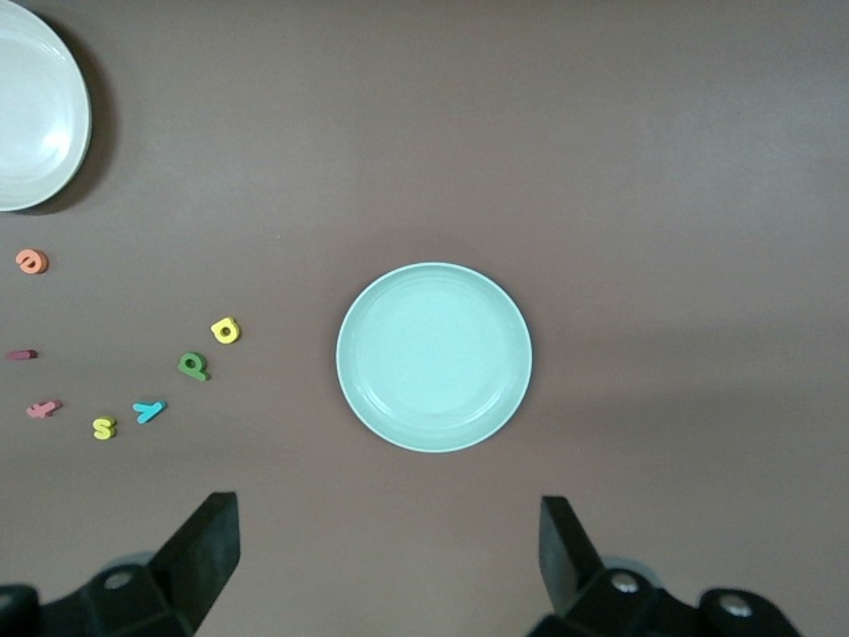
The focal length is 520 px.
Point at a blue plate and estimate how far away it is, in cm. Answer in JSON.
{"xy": [434, 341], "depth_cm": 54.1}
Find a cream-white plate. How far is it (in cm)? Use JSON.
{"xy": [45, 112], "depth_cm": 51.7}
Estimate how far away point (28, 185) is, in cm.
52.5
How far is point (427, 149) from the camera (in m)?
0.51
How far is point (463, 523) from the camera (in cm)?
57.8
